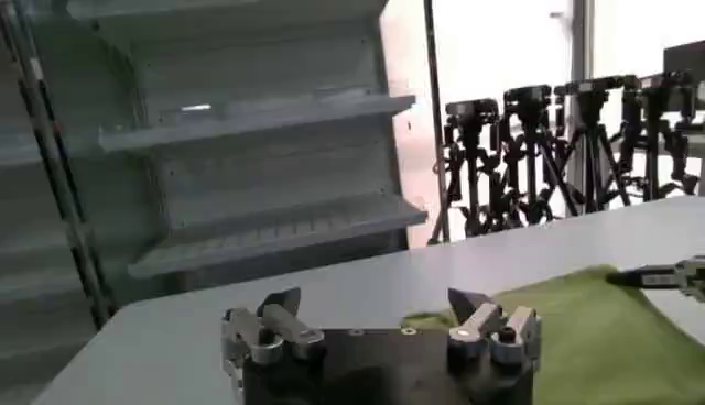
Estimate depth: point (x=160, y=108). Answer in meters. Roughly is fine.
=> I'd estimate 1.32 m.
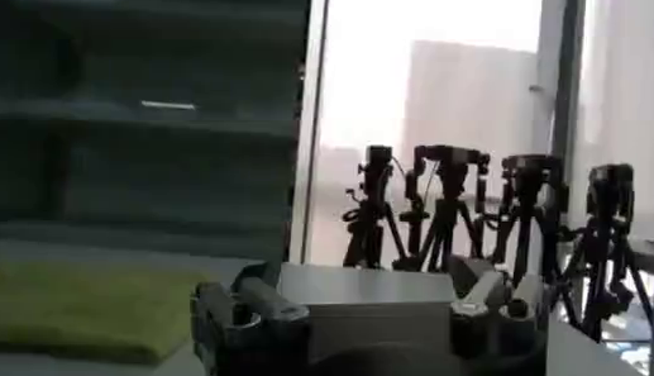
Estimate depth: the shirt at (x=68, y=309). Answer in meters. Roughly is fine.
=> I'd estimate 0.48 m.
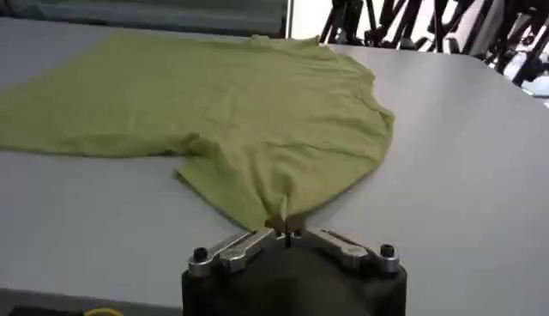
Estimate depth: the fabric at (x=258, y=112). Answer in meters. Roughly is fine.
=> I'd estimate 0.38 m.
